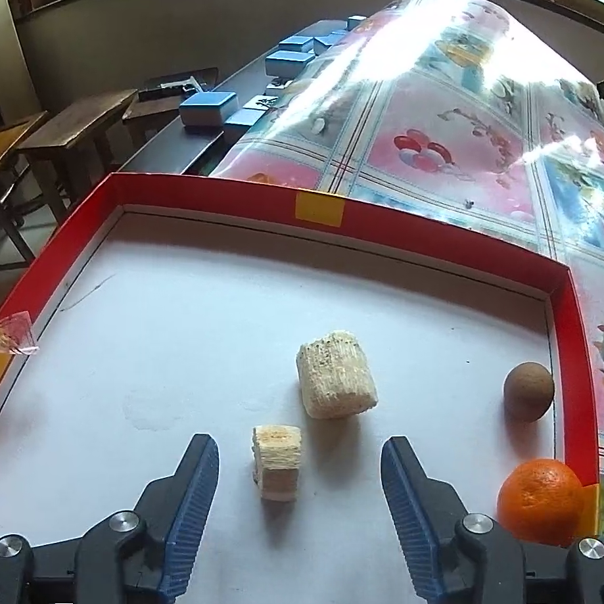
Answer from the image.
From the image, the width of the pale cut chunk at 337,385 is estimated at 1.0 in.
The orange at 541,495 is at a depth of 4.5 in.
